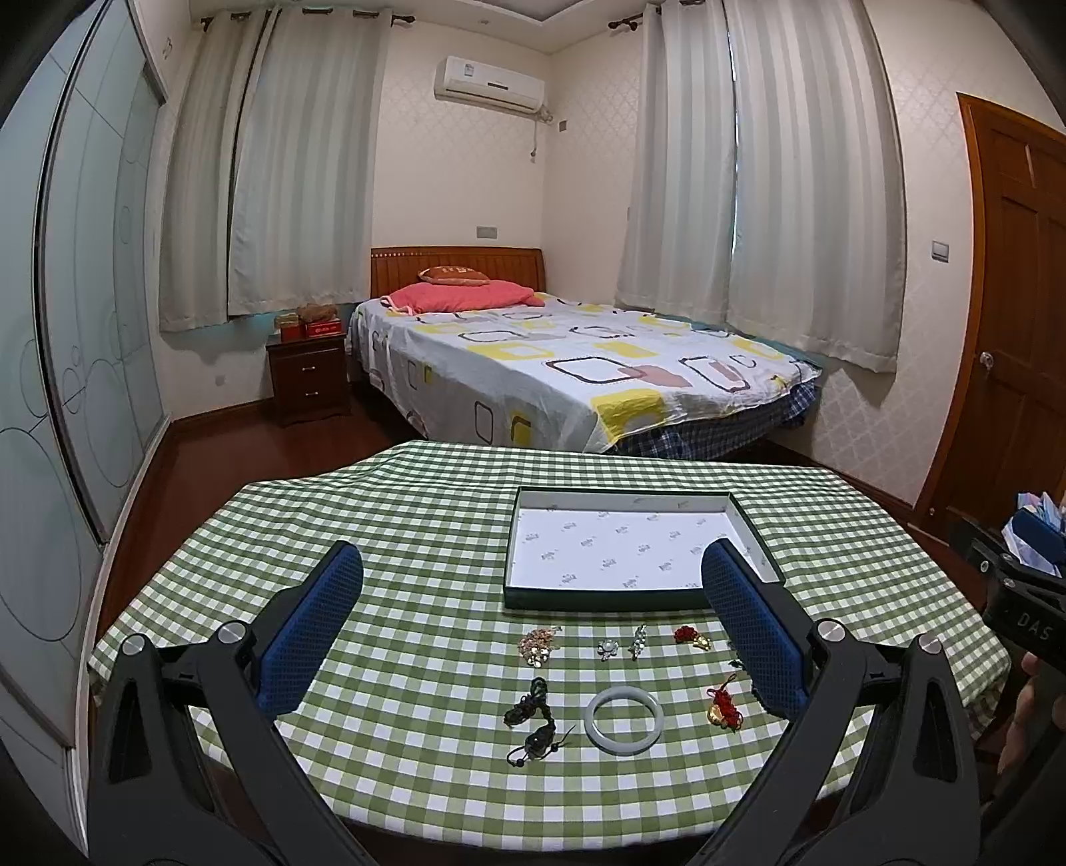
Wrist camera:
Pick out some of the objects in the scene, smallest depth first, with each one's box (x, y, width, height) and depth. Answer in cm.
pale jade bangle: [583, 685, 81, 71]; 25.8 cm
red cord gold pendant: [707, 674, 37, 57]; 27.6 cm
white rectangular tray: [504, 488, 278, 123]; 51.4 cm
bed: [349, 247, 472, 213]; 100.8 cm
light grey curtain: [229, 8, 162, 307]; 193.7 cm
light grey curtain: [617, 0, 119, 322]; 199.3 cm
dark wooden nightstand: [266, 334, 84, 91]; 202.6 cm
white air conditioner: [434, 57, 111, 57]; 212.0 cm
red pillow: [381, 280, 163, 35]; 219.5 cm

